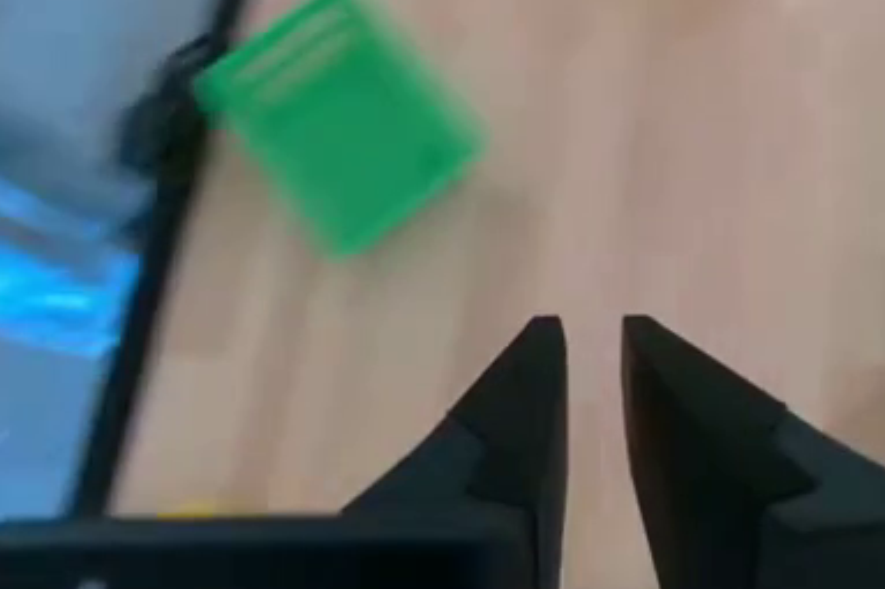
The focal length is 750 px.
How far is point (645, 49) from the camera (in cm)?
52.6
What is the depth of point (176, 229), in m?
0.508
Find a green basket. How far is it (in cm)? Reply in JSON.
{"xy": [359, 135], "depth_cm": 51.7}
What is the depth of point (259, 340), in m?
0.488
